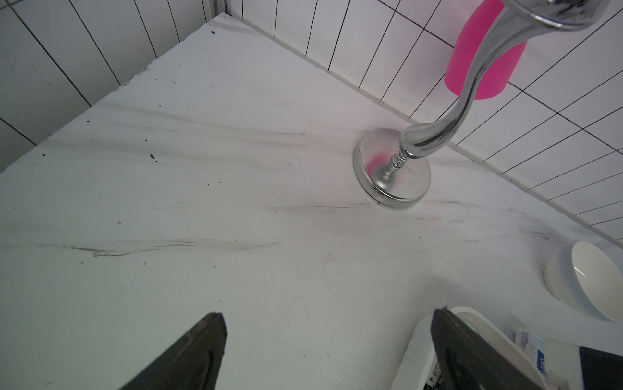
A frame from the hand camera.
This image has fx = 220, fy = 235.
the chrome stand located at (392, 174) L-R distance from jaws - right: 12.1 centimeters
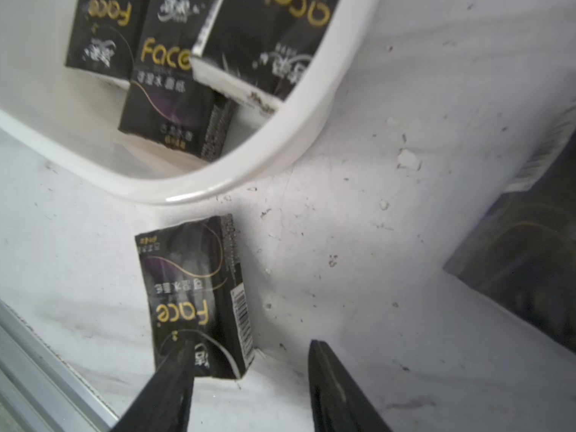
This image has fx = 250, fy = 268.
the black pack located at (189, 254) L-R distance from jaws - left: 2.8 centimeters
